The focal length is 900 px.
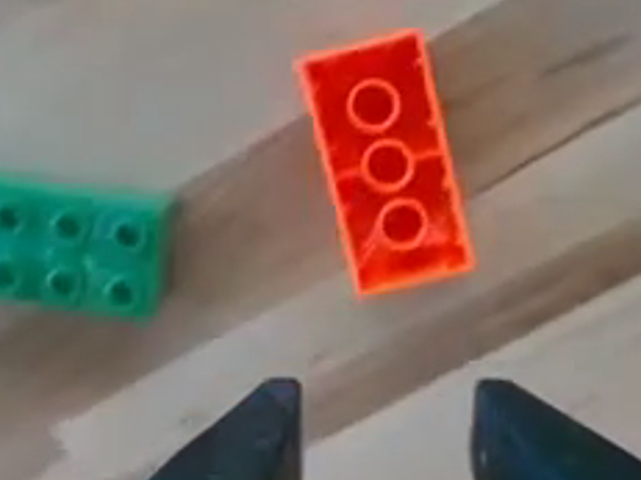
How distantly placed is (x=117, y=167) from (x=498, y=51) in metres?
0.111

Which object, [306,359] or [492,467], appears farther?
[306,359]

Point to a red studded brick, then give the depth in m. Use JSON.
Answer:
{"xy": [381, 159], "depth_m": 0.236}

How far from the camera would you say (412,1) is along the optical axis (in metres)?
0.246

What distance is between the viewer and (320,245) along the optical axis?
0.855 feet

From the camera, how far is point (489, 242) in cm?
25.9

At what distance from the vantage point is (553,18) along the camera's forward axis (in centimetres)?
24.5

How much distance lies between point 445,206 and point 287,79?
5.7 centimetres

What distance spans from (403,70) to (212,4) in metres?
0.058

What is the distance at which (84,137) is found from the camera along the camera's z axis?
0.257 m

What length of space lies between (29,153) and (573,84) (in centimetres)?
15.4

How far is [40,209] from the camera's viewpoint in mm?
240

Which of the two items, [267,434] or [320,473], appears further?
[320,473]

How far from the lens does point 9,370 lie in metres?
0.273

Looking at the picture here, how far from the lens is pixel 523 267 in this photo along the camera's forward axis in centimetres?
26.0

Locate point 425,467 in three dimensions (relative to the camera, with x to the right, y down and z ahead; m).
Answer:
(0.032, 0.070, 0.274)

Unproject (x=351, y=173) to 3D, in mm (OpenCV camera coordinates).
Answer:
(8, -17, 237)

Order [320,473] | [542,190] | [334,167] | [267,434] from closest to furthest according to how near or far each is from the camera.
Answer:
[267,434]
[334,167]
[542,190]
[320,473]
